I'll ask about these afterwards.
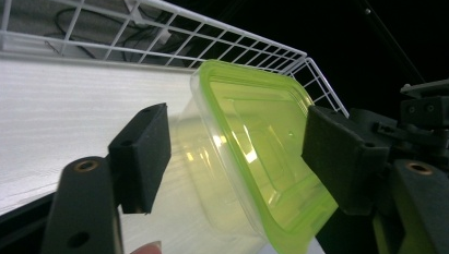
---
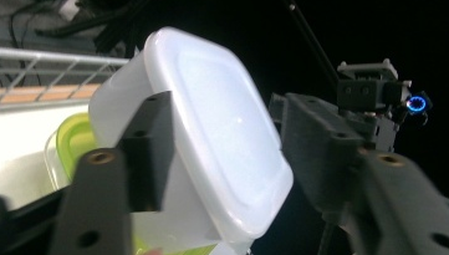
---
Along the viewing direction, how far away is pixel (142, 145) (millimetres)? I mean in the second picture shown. 75 mm, roughly.
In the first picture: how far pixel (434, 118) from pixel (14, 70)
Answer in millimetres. Close to 341 mm.
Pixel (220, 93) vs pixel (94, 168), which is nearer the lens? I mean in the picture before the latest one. Pixel (94, 168) is in front.
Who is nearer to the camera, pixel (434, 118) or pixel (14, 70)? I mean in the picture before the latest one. Pixel (14, 70) is nearer.
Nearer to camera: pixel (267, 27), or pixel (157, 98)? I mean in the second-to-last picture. Looks like pixel (157, 98).
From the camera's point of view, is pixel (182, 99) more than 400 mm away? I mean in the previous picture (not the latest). Nope.
